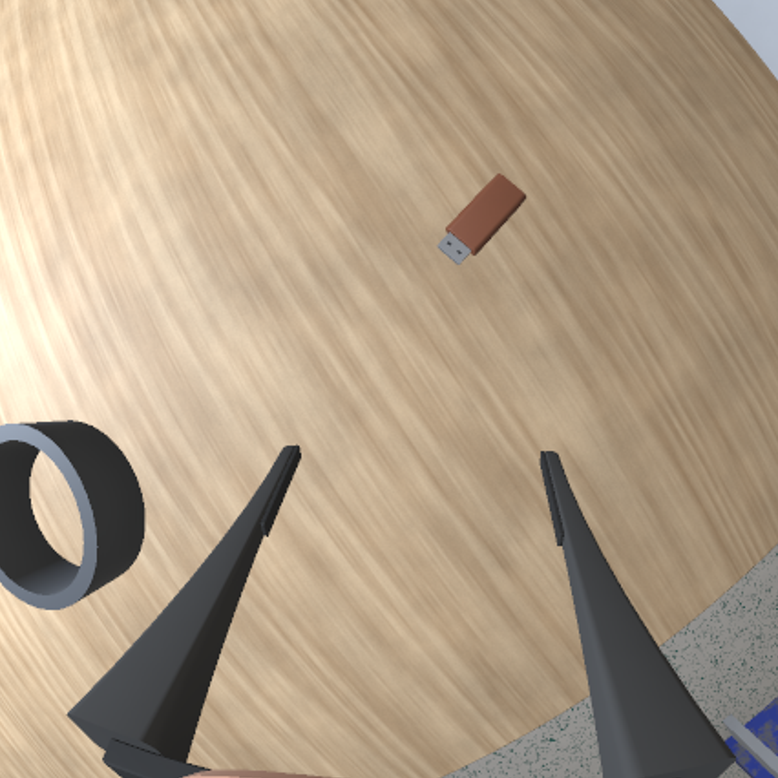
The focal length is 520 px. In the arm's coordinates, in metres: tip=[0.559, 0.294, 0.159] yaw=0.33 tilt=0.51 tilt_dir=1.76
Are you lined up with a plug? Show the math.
Plug: at (481, 218)
Where the gripper would land: (417, 434)
Gap right in the picture ≈ 0.029 m
Gap up in the picture ≈ 0.103 m
Picture right, in the arm's axes = (cos(yaw), sin(yaw)) = (cos(0.33), sin(0.33)) = (0.946, 0.324)
Picture up, in the arm's axes = (-sin(yaw), cos(yaw)) = (-0.324, 0.946)
Move = gap right · picture right + gap up · picture up = 0.029 · (0.946, 0.324) + 0.103 · (-0.324, 0.946) = (-0.006, 0.107) m
New position = tip + move = (0.559, 0.294) + (-0.006, 0.107) = (0.553, 0.401) m
Distance to move = √((-0.006)² + 0.107²) = 0.107 m
Lined up (within 0.02 m)? 0.107 ≥ 0.02, so no
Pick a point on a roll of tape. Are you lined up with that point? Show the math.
Roll of tape: at (19, 528)
Where the gripper would land: (417, 434)
Gap right in the picture ≈ -0.221 m
Gap up in the picture ≈ -0.068 m
Picture right, in the arm's axes = (cos(yaw), sin(yaw)) = (cos(0.33), sin(0.33)) = (0.946, 0.324)
Picture up, in the arm's axes = (-sin(yaw), cos(yaw)) = (-0.324, 0.946)
Move = gap right · picture right + gap up · picture up = -0.221 · (0.946, 0.324) + (-0.068) · (-0.324, 0.946) = (-0.187, -0.136) m
New position = tip + move = (0.559, 0.294) + (-0.187, -0.136) = (0.372, 0.158) m
Distance to move = √((-0.187)² + (-0.136)²) = 0.231 m
Lined up (within 0.02 m)? 0.231 ≥ 0.02, so no
